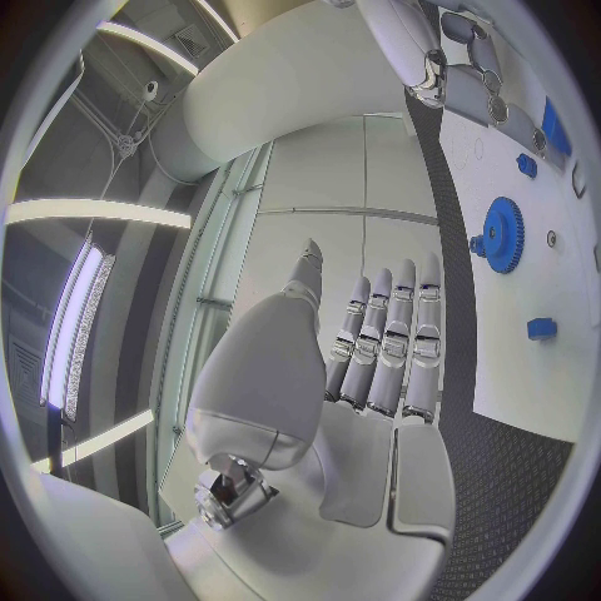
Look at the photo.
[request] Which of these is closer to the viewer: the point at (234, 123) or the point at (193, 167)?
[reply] point at (234, 123)
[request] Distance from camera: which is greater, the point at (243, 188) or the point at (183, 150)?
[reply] point at (243, 188)
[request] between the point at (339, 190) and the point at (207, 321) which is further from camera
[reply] point at (207, 321)
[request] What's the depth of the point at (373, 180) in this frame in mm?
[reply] 963
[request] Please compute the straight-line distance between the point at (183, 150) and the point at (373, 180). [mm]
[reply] 1607
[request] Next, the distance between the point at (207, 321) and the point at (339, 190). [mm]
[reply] 1600
